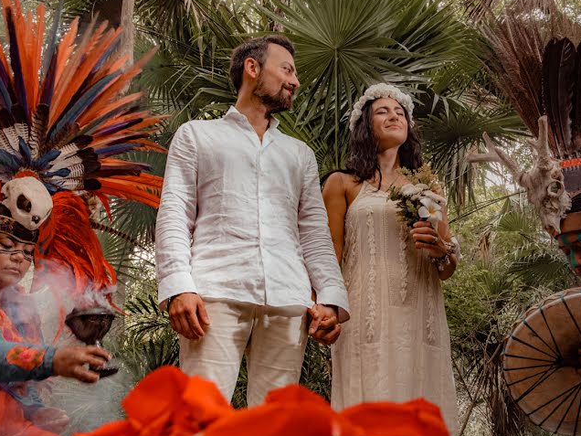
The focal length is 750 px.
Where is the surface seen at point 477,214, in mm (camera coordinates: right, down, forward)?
(3198, -63, 12789)

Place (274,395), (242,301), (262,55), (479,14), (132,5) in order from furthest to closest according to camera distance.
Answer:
(479,14) → (132,5) → (262,55) → (242,301) → (274,395)

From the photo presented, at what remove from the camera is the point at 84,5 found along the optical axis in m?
7.26

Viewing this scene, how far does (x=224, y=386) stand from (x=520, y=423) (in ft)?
19.6

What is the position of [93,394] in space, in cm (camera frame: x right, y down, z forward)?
(-69, 62, 263)

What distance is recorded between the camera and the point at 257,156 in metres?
2.73

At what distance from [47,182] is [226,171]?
0.69 m

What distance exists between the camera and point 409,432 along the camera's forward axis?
25.4 inches

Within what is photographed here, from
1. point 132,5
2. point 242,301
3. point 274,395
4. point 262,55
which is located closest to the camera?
point 274,395

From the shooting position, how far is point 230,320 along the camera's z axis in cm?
244

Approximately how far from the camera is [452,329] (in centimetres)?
713

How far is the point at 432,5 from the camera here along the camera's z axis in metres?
5.78

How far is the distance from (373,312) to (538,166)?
2.83 ft

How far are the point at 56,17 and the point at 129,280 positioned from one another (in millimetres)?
6866

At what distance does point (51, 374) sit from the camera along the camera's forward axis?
6.83 feet

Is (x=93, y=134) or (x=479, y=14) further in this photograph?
(x=479, y=14)

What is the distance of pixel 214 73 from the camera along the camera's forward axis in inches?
265

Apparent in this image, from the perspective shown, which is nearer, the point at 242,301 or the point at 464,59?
the point at 242,301

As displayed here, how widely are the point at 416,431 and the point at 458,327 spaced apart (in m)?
6.66

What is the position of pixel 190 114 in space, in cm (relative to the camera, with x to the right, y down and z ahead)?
(-88, -90, 660)

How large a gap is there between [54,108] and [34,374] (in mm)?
1160

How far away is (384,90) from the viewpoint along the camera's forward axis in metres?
3.34

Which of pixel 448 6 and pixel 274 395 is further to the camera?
pixel 448 6
